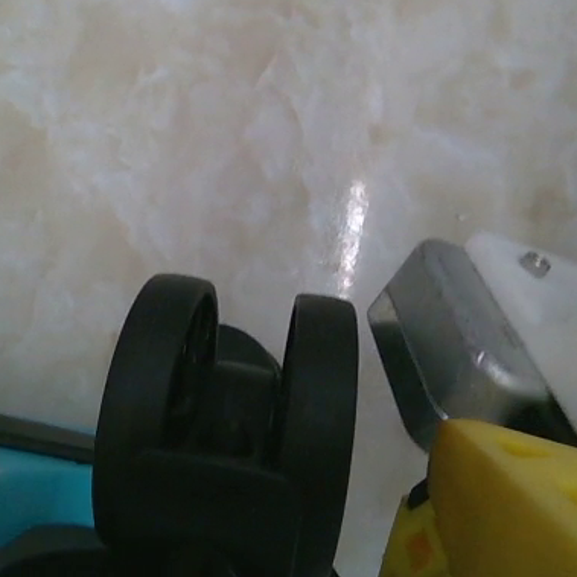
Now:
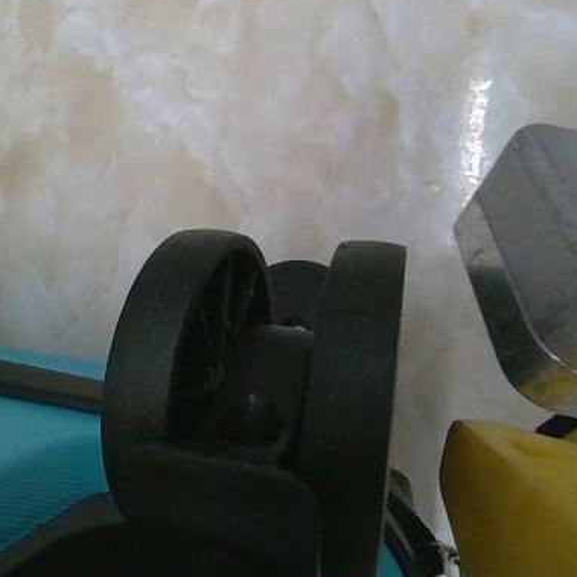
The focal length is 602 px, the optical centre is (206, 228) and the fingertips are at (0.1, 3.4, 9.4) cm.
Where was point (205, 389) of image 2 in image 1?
[181, 413]
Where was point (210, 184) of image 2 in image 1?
[132, 247]
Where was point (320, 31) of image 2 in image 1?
[246, 121]
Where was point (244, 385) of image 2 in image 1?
[218, 408]
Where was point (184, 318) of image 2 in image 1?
[179, 345]
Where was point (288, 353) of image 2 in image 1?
[251, 385]
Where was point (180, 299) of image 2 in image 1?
[174, 328]
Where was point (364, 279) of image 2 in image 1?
[328, 322]
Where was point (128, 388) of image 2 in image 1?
[127, 403]
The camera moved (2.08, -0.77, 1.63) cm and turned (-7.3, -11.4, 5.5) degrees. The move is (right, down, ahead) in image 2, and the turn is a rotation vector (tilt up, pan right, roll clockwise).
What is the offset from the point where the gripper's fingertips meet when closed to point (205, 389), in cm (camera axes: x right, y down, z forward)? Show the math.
Same point in image 1: (181, 413)
Lens distortion: small
Without the rotation = (181, 413) rotated by (7.3, 11.4, -5.5) degrees = (315, 329)
Parallax in x = 315 − 205 = 110 px
Pixels from centre = 315 − 206 = 109 px
Depth = (focal length × move right − pixels from centre × move ahead) ÷ parallax = (602 × 2.08 − 109 × 1.63) ÷ 110 = (1252.16 − 177.67) ÷ 110 = 1074.49 ÷ 110 = 9.8 cm
Right of the camera = (x − centre x) × depth ÷ focal length = (205 − 206) × 9.8 ÷ 602 = 0.0 cm
Down from the camera = (y − centre y) × depth ÷ focal length = (389 − 228) × 9.8 ÷ 602 = 2.6 cm
From the fingertips = (right, down, depth) − fingertips = (0.0, 2.6, 9.8) − (0.1, 3.4, 9.4) = (-0.1, -0.8, 0.4) cm
Between the fingers? maybe
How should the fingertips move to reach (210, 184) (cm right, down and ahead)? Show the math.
Same point in image 1: (132, 247)
Lens distortion: small
Without the rotation = (132, 247) rotated by (7.3, 11.4, -5.5) degrees = (251, 171)
Parallax in x = 251 − 210 = 41 px
Pixels from centre = 251 − 206 = 45 px
Depth = (focal length × move right − pixels from centre × move ahead) ÷ parallax = (602 × 2.08 − 45 × 1.63) ÷ 41 = (1252.16 − 73.35) ÷ 41 = 1178.81 ÷ 41 = 28.8 cm
Right of the camera = (x − centre x) × depth ÷ focal length = (210 − 206) × 28.8 ÷ 602 = 0.2 cm
Down from the camera = (y − centre y) × depth ÷ focal length = (184 − 228) × 28.8 ÷ 602 = -2.1 cm
From the fingertips = (right, down, depth) − fingertips = (0.2, -2.1, 28.8) − (0.1, 3.4, 9.4) = (0.1, -5.5, 19.4) cm
Between the fingers? no
